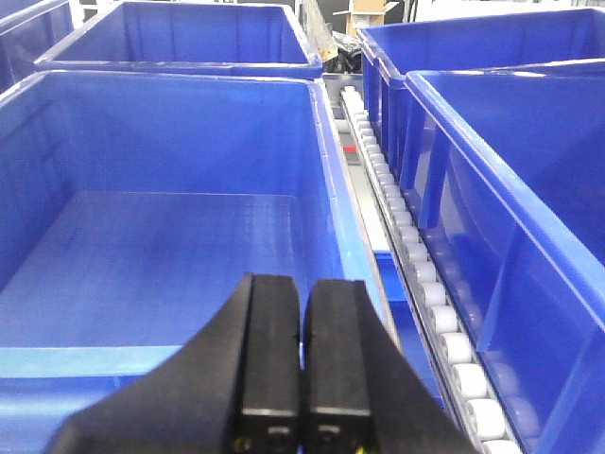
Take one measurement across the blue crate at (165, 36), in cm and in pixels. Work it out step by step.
Actual size ≈ 35.2 cm
Edge pixels: (72, 33), (308, 42)
Size in pixels = √((308 - 72)² + (42 - 33)²) = 236 px
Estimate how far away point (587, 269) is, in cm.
25.9
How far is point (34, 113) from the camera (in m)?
0.503
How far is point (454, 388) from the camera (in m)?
0.408
